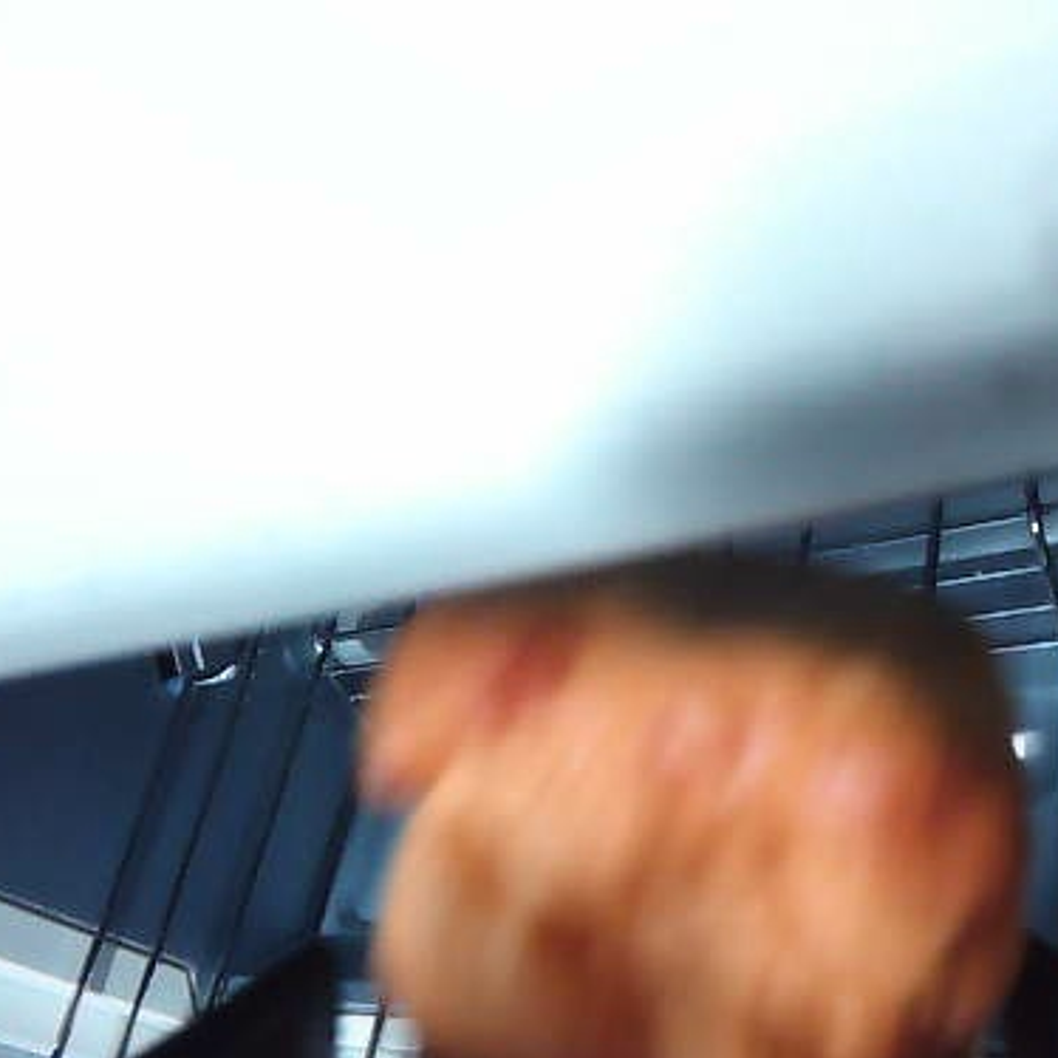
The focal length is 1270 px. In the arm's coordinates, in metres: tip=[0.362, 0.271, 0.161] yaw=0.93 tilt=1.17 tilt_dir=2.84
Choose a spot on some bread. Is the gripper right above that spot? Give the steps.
Bread: pixel (686, 937)
Spot straight below the gripper: (675, 981)
Gap right in the image ≈ 0.017 m
Gap up in the image ≈ -0.010 m (measured in the arm's xy plane; from this camera angle, the point appears above the landing spot)
Image right, in the arm's axes = (cos(yaw), sin(yaw)) = (cos(0.93), sin(0.93)) = (0.598, 0.802)
Image up, in the arm's axes = (-sin(yaw), cos(yaw)) = (-0.802, 0.598)
Move = gap right × image right + gap up × image up = 0.017 × (0.598, 0.802) + (-0.010) × (-0.802, 0.598) = (0.018, 0.008) m
Target = tip + move = (0.362, 0.271) + (0.018, 0.008) = (0.380, 0.279) m
Distance to move = √(0.018² + 0.008²) = 0.01970 m
Lined up (within 0.02 m)? 0.01970 < 0.02, so yes
